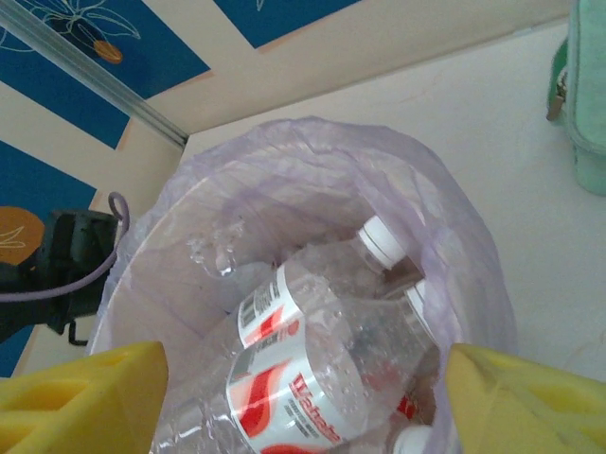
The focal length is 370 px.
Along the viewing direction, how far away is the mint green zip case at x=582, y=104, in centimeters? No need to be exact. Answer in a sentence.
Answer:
Relative to the camera, the mint green zip case at x=582, y=104 sits at a depth of 35 centimeters.
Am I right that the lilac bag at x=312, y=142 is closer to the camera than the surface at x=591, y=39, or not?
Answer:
yes
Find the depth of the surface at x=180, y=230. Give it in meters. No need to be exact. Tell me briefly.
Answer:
The surface at x=180, y=230 sits 0.29 meters from the camera.
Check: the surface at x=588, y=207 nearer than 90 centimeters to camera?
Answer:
yes
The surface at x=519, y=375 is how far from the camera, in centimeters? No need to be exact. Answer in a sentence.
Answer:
Seen from the camera, the surface at x=519, y=375 lies at a depth of 7 centimeters.
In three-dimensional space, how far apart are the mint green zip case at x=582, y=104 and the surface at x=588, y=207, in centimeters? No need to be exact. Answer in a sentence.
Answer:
The 3D distance between the mint green zip case at x=582, y=104 and the surface at x=588, y=207 comes to 11 centimeters.
